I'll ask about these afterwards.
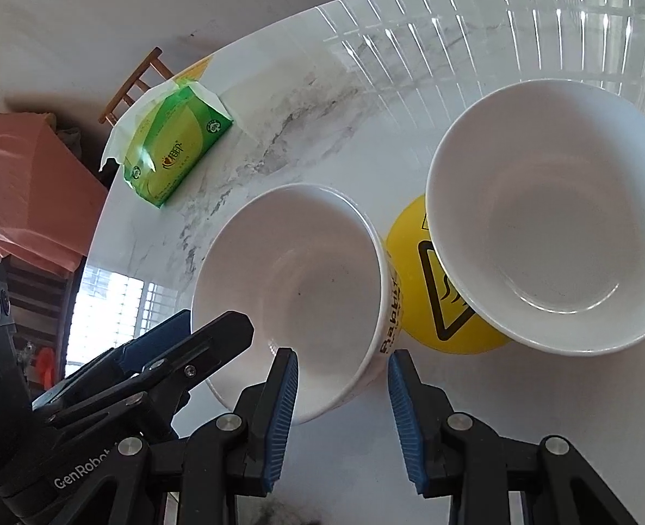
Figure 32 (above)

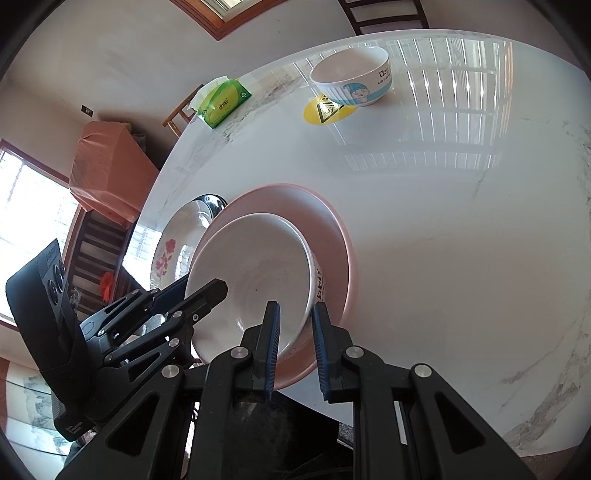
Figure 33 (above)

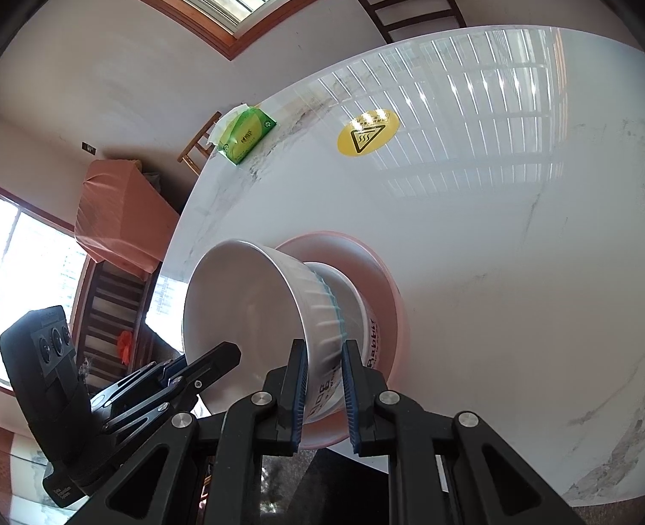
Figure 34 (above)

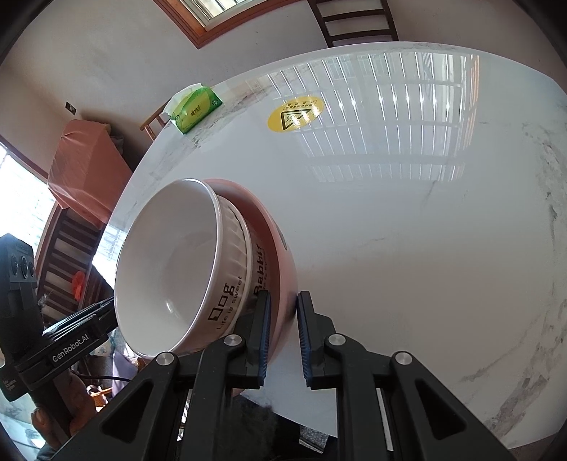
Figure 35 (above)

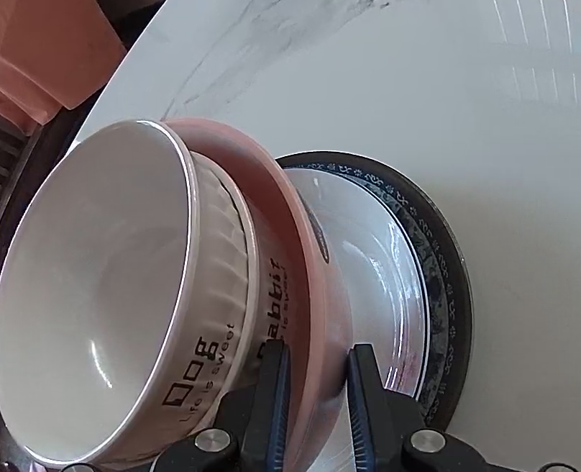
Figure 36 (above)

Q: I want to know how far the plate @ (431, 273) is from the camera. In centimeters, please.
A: The plate @ (431, 273) sits about 17.2 cm away.
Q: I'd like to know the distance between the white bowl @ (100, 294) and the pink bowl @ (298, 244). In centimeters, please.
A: Just about 9.8 cm.
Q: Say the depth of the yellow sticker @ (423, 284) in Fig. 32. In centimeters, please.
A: About 18.1 cm from the camera.
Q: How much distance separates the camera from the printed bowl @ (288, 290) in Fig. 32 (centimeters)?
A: Roughly 21.1 cm.
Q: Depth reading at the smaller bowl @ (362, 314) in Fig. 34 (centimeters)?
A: About 14.6 cm.
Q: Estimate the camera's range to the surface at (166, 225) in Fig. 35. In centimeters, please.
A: The surface at (166, 225) in Fig. 35 sits about 15.8 cm away.
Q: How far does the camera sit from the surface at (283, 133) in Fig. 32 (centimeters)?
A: The camera is 28.7 cm from the surface at (283, 133) in Fig. 32.
